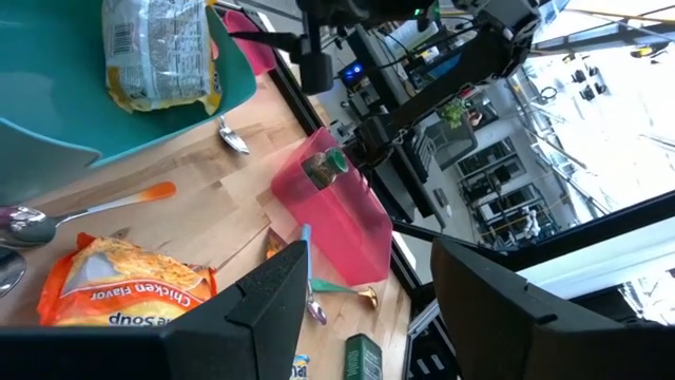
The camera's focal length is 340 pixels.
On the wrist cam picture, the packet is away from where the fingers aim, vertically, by 2.8 inches up.
